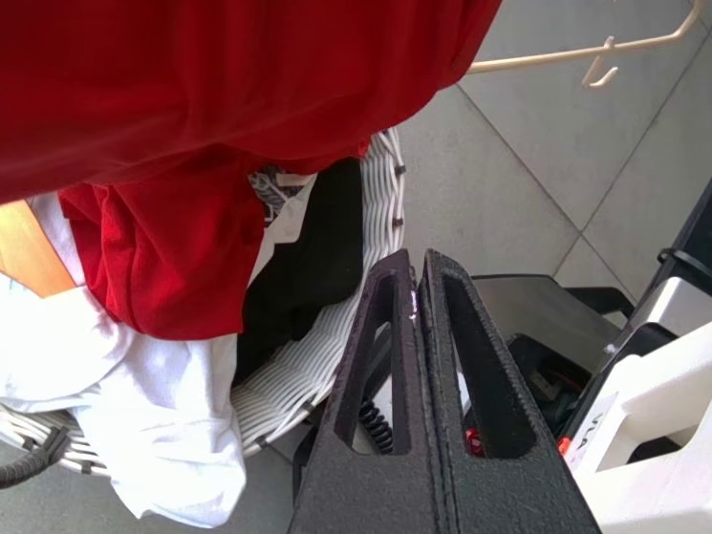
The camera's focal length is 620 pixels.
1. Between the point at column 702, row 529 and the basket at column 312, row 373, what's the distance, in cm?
30.3
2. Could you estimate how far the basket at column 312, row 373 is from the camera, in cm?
50.0
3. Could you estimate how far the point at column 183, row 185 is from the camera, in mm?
340
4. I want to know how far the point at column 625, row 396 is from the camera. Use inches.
17.6
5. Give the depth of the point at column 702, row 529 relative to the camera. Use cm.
26.3
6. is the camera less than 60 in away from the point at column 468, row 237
Yep
